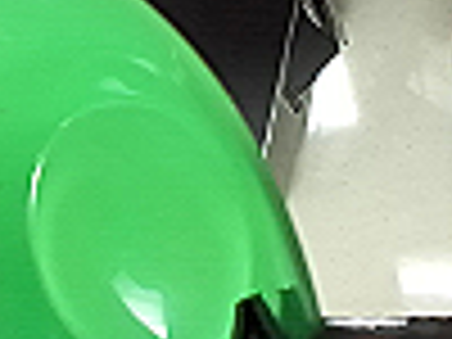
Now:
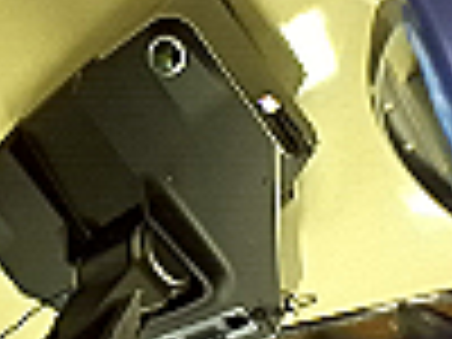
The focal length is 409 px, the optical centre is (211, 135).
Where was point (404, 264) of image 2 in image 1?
[393, 265]
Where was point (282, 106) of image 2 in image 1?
out of view
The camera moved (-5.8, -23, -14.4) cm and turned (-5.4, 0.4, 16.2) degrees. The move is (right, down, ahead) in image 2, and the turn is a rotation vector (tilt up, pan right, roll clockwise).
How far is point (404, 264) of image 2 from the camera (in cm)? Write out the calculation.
Same point in image 1: (393, 265)
Lens distortion: small
With the camera's turn undone = (393, 265) rotated by (5.4, -0.4, -16.2) degrees = (409, 170)
Disparity in y = 170 - 264 = -94 px
Pixels from centre = 170 - 135 = 35 px
Depth = (focal length * move down - pixels from centre * move ahead) / disparity = (409 * (-23) - 35 * (-14.4)) / (-94) = (-9407 - (-504)) / (-94) = -8903 / (-94) = 94.7 cm
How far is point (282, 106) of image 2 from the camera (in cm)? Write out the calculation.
Same point in image 1: out of view, so can't triangulate
Depth ≈ 61.8 cm
